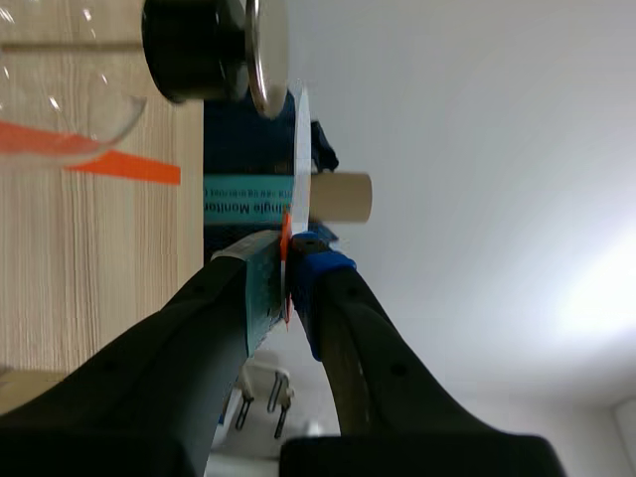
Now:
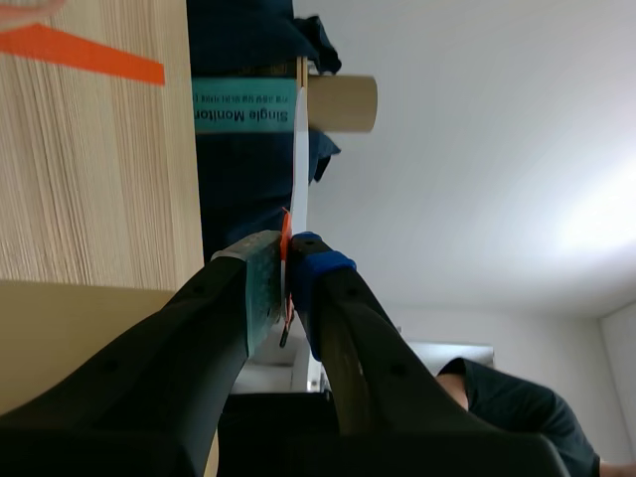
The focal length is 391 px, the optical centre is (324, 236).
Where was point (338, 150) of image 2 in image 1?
[336, 238]
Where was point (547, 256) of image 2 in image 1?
[547, 339]
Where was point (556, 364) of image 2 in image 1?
[572, 458]
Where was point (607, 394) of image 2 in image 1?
out of view
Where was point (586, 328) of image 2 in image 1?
[599, 417]
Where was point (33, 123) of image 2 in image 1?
[67, 225]
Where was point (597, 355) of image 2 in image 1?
[615, 448]
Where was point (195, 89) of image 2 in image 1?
[205, 185]
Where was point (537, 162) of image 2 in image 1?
[527, 246]
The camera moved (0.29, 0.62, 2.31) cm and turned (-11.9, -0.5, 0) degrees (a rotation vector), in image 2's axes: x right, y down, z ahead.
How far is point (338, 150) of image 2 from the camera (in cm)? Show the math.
Same point in image 1: (336, 238)
Lens distortion: small
With the camera's turn undone = (336, 238) rotated by (11.9, 0.5, 0) degrees = (340, 156)
Parallax in y = 156 − 150 = 6 px, too small to triangulate
Estimated depth ≈ 67.9 cm
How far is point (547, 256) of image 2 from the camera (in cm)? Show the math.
Same point in image 1: (547, 339)
Lens distortion: small
With the camera's turn undone = (547, 339) rotated by (11.9, 0.5, 0) degrees = (544, 256)
Parallax in x = 544 − 547 = -3 px, too small to triangulate
Estimated depth ≈ 173.2 cm
